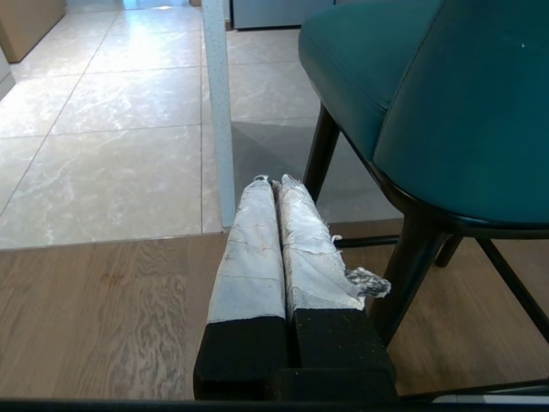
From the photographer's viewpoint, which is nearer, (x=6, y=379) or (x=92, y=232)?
(x=6, y=379)

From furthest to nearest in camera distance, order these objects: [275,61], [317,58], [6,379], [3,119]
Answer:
[275,61]
[3,119]
[6,379]
[317,58]

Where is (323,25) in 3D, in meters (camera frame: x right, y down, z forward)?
(0.062, -0.233, 0.487)

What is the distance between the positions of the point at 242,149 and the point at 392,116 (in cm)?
109.4

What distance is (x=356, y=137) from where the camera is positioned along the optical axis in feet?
1.251

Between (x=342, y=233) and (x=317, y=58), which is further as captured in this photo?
(x=342, y=233)

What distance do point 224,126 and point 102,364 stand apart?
23.06 inches

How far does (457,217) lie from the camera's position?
0.309 metres

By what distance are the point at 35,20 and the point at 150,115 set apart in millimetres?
1361

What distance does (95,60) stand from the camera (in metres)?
2.006

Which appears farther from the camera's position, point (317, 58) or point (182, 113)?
point (182, 113)

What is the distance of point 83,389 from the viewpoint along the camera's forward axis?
0.716 m

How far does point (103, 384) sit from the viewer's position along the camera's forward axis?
72.9 centimetres

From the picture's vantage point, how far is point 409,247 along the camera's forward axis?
0.397 m

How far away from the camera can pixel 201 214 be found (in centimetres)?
110.5

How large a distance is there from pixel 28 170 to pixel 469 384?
1.433 m

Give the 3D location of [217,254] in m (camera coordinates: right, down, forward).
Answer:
(-0.157, 0.131, 0.990)

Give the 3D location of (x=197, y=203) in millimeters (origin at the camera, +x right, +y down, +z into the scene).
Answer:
(-244, -9, 1139)

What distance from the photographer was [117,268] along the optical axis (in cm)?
94.0

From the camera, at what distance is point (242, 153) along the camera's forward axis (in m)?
1.352

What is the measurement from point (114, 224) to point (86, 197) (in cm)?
17.9

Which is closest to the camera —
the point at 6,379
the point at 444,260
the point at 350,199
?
the point at 6,379

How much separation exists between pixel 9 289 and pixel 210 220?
21.75 inches
